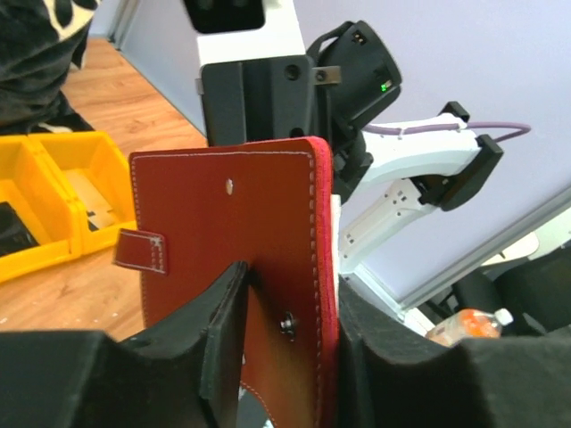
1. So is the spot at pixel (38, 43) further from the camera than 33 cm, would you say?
yes
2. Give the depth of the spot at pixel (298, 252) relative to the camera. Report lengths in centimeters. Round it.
11
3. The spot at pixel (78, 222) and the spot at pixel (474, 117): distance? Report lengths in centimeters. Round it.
72
